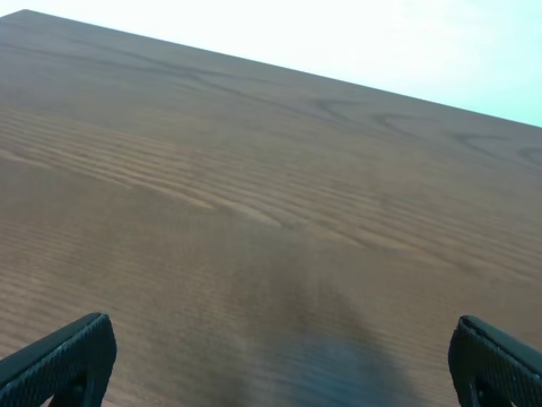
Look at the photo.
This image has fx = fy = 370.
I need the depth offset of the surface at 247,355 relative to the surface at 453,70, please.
-31.6 centimeters
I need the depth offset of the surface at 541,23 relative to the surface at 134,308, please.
24.2 centimeters
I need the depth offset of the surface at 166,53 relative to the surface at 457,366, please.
47.8 centimeters
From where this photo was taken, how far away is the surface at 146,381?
21.7 centimeters
